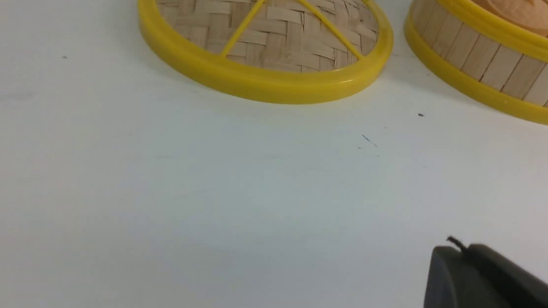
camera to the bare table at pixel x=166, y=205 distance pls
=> I'd say 238 millimetres.
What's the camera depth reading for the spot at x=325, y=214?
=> The camera is 252 millimetres from the spot at x=325, y=214.
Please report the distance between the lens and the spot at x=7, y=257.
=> 203 millimetres or so.
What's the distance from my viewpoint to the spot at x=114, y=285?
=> 202 millimetres, roughly.
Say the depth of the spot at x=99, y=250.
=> It's 213 millimetres away.
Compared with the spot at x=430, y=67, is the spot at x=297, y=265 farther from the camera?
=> No.
